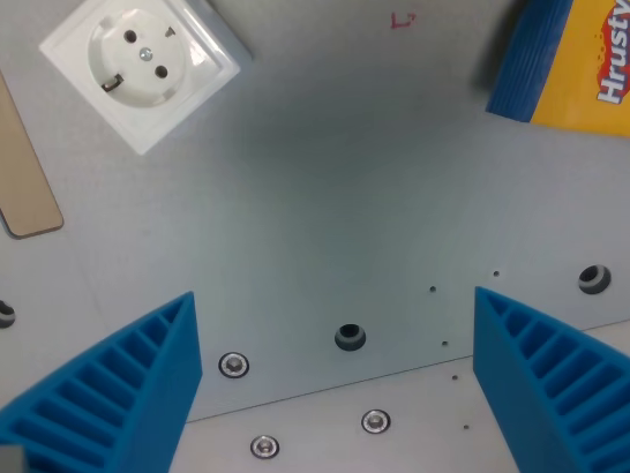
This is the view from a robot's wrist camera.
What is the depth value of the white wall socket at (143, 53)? 31.0 centimetres
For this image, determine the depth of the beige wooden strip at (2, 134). 36.3 centimetres
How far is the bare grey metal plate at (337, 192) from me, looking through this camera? 37.7 centimetres
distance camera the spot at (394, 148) 36.9 centimetres
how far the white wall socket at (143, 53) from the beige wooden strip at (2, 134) 10.3 centimetres
